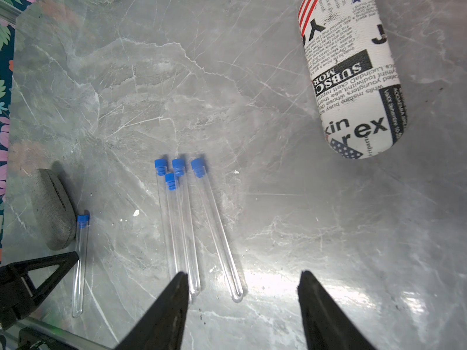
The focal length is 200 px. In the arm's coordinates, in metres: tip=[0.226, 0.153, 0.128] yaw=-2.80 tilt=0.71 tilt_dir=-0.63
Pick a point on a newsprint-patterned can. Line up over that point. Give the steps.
Newsprint-patterned can: at (352, 75)
Where the gripper would land: (289, 235)
Offset right in the image ~ 0.059 m
Offset up in the image ~ 0.128 m
Image right, in the arm's axes = (cos(yaw), sin(yaw)) = (cos(-2.80), sin(-2.80)) = (-0.942, -0.335)
Image up, in the arm's axes = (-sin(yaw), cos(yaw)) = (0.335, -0.942)
Move = offset right * image right + offset up * image up = 0.059 * (-0.942, -0.335) + 0.128 * (0.335, -0.942) = (-0.013, -0.140) m
Target = tip + move = (0.226, 0.153) + (-0.013, -0.140) = (0.213, 0.013) m
Distance to move = sqrt((-0.013)**2 + (-0.140)**2) = 0.141 m
Lined up to begin with (within 0.02 m)? 0.141 >= 0.02, so no
